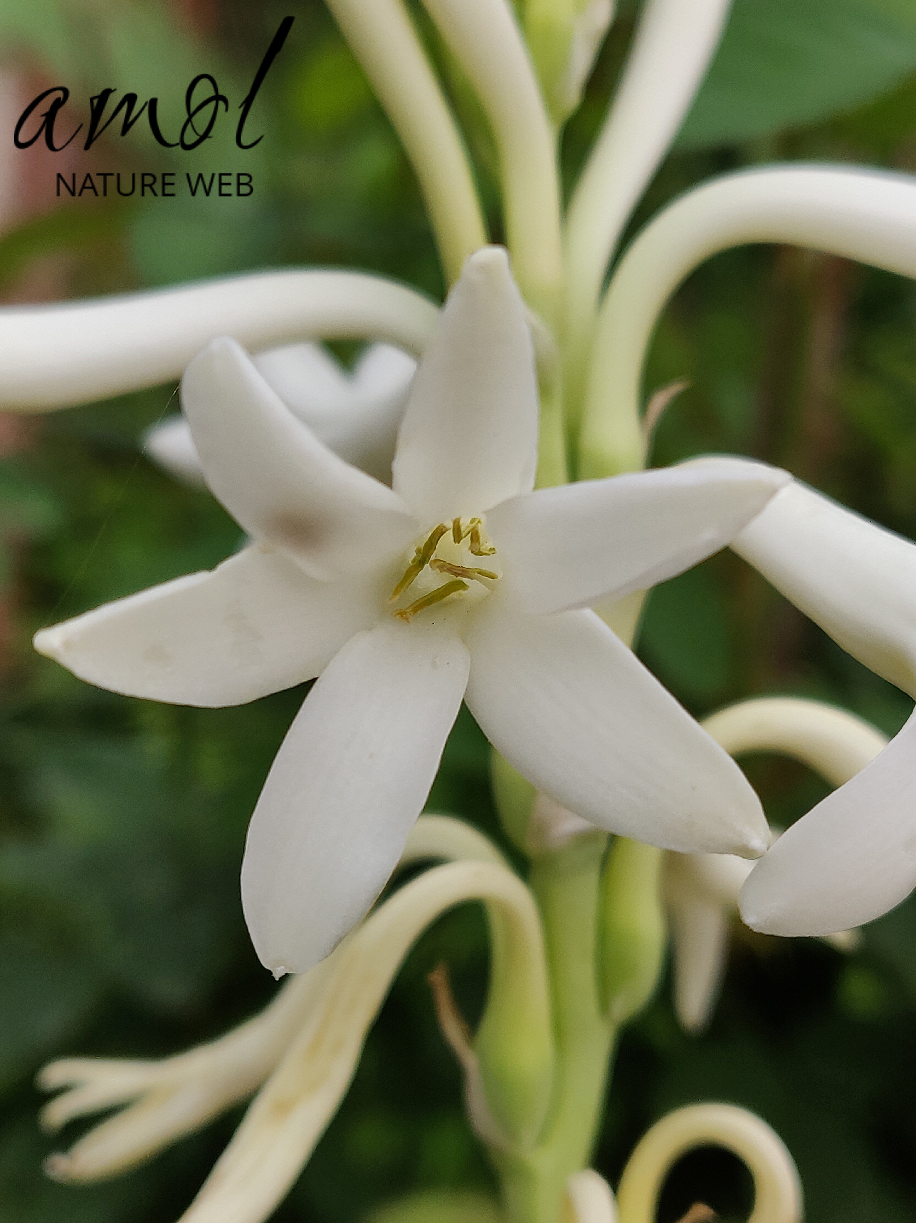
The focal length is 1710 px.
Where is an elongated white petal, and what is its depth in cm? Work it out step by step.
Pixel: (349, 788)
Edge pixels: (266, 964), (425, 626)
Apparent span = √((425 − 266)² + (964 − 626)²) = 374 px
Actual span ≈ 1.9 cm
Distance from the camera = focal length × actual span / apparent span = 1710 × 1.9 / 374 = 8.7 cm
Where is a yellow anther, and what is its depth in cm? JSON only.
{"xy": [419, 561], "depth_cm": 9.6}
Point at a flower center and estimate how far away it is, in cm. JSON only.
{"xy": [447, 565], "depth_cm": 9.5}
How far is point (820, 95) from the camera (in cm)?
13.0
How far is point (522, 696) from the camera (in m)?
0.091
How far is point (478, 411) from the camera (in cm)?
8.6
